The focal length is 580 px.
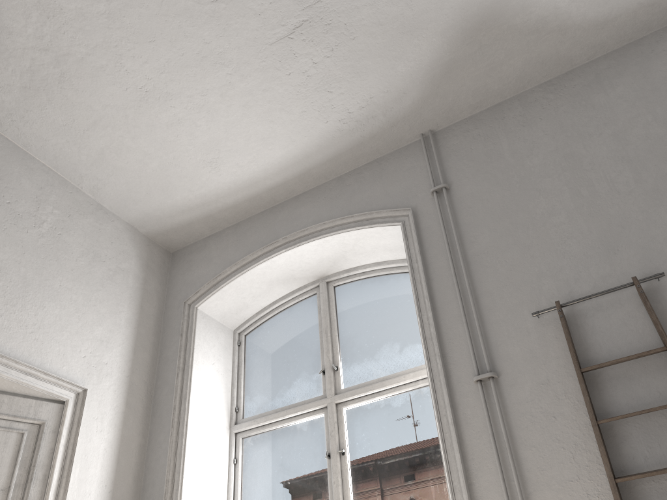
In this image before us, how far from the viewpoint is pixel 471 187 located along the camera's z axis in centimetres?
378

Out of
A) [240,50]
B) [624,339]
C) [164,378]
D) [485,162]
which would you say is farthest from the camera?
[164,378]

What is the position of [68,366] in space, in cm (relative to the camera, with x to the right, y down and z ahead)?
(-173, 73, 377)

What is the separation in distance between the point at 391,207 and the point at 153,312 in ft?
6.92

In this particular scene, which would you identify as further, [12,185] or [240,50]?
[12,185]

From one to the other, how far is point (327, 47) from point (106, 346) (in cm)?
256

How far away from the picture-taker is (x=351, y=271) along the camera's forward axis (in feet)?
15.0

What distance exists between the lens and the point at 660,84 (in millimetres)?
3440

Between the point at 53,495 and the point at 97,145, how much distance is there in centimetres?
230

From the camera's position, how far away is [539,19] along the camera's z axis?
11.6ft

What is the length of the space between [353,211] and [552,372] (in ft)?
6.10

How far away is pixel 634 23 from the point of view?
142 inches

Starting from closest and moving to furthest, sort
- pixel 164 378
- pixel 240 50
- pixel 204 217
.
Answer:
pixel 240 50 < pixel 164 378 < pixel 204 217

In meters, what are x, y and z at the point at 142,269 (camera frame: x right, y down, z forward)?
(-1.56, 0.12, 4.73)

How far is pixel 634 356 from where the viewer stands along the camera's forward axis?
8.80 feet

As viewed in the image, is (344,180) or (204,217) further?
(204,217)

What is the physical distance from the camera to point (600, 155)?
341cm

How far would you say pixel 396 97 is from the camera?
3.94 m

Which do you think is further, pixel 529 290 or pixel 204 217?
pixel 204 217

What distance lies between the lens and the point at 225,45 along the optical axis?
11.6 feet

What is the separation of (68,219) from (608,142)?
3.67m

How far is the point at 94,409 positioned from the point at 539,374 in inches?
111

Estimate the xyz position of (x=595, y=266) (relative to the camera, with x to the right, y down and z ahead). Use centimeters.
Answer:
(140, 6, 309)
